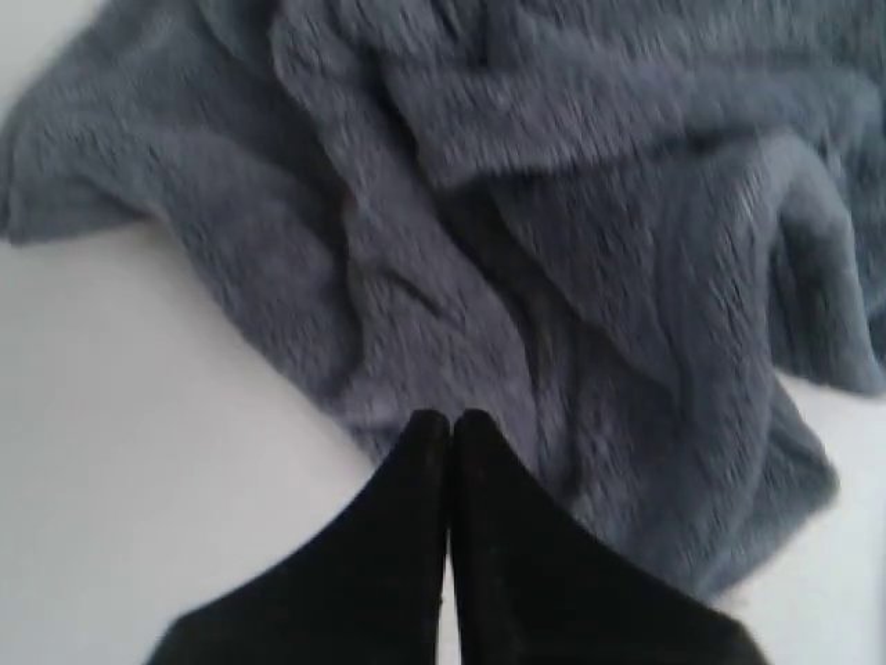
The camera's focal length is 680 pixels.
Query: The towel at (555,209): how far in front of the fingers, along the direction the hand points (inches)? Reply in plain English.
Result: Ignoring sideways offset, the towel at (555,209) is ahead of the fingertips along the gripper's pointing direction by 2.8 in.
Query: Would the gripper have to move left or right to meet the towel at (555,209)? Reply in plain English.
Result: To reach the towel at (555,209), the hand has to go right.
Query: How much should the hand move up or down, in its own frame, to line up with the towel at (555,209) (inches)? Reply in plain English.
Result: The TCP, moving up or down in the gripper frame to center on the towel at (555,209), needs to go 1.4 in up.
